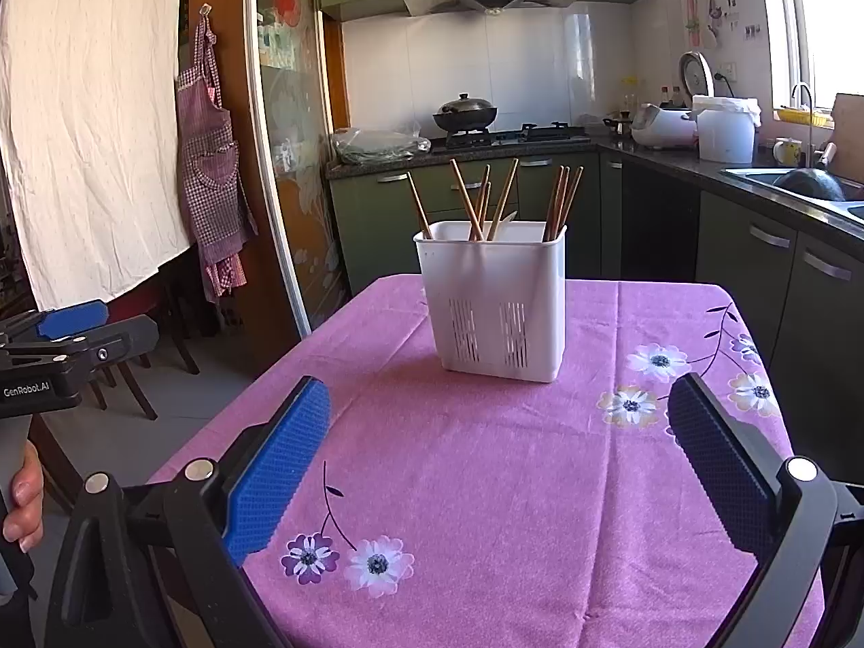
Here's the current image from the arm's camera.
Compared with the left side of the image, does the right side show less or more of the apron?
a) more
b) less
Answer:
b
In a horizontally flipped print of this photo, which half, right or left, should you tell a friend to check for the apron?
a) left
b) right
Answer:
b
